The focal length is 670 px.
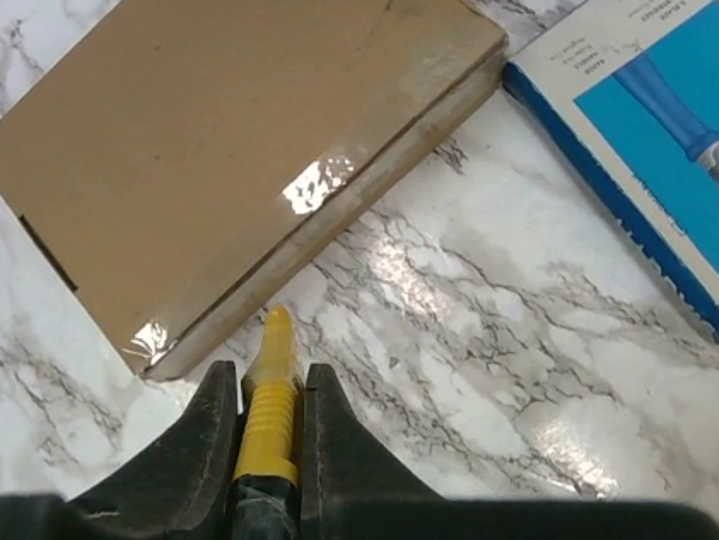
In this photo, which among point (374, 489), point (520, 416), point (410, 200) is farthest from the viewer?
point (410, 200)

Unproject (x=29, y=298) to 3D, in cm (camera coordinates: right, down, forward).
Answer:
(-22.1, 1.9, 43.2)

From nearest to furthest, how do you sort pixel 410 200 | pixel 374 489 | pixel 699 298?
pixel 374 489, pixel 699 298, pixel 410 200

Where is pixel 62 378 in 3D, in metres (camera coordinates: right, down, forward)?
(-0.192, 0.070, 0.417)

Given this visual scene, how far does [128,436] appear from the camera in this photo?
0.403 metres

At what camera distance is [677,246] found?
35.1cm

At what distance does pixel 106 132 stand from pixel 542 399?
286 millimetres

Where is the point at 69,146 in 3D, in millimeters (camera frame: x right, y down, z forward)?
(-168, -72, 377)

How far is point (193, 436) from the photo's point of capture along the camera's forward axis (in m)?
0.100

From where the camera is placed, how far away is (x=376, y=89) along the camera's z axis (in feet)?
1.164

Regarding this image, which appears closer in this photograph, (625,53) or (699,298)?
(699,298)

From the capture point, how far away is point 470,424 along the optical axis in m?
0.375

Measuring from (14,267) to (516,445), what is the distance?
1.119ft

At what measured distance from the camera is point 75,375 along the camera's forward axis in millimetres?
416

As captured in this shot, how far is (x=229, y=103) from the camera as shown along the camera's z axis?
0.367 meters

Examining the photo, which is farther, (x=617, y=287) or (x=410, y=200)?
(x=410, y=200)

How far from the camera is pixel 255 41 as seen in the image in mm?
372

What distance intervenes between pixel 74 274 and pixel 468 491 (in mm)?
248

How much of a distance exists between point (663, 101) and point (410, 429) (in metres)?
0.221

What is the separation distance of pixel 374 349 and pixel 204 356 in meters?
0.101

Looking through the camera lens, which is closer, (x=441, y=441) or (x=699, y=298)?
(x=699, y=298)

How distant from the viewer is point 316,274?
405 mm
